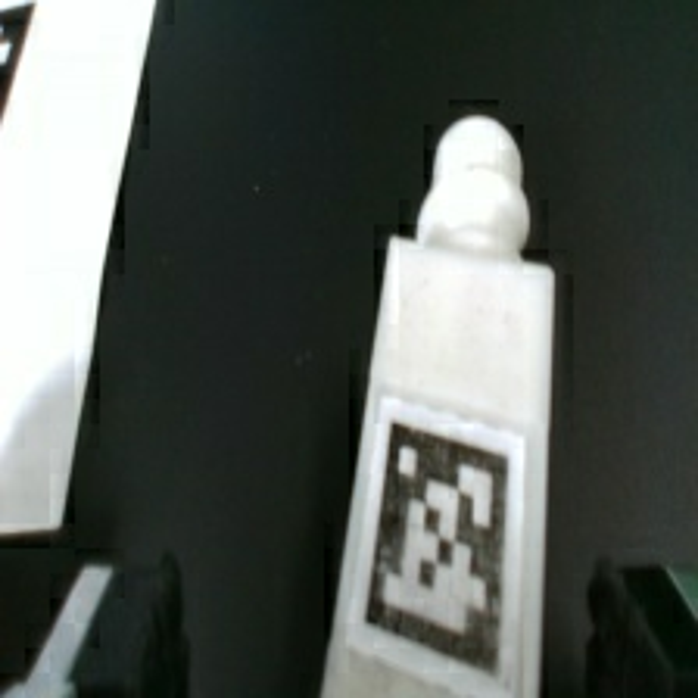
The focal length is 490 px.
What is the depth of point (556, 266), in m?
0.131
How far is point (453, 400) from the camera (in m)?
0.086
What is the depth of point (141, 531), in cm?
12.0
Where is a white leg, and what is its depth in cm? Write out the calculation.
Position in the image: (462, 375)
Edges: (367, 406), (551, 413)
Span in the image = √((551 - 367)² + (413 - 406)²) = 184 px
Actual span ≈ 3.2 cm
Depth = focal length × actual span / span in the image = 490 × 3.2 / 184 = 8.5 cm
